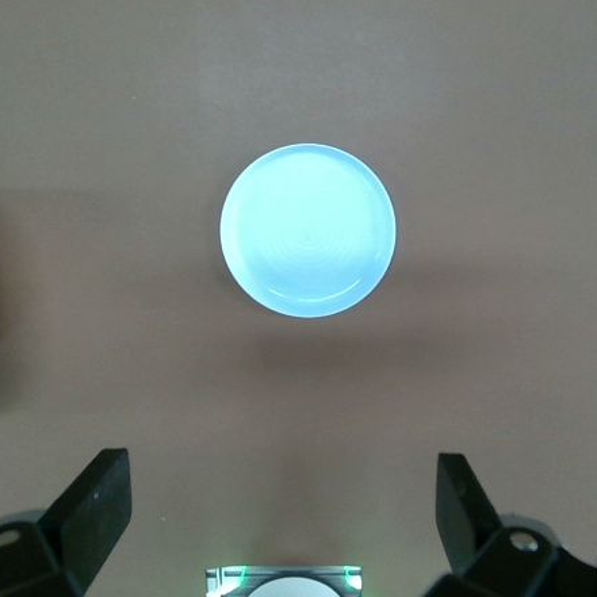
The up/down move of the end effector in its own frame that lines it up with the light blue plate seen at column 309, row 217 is 2.9 inches up.
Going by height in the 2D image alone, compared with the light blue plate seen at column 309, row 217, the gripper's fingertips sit lower.
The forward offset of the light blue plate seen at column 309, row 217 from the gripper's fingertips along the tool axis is 16.2 inches.
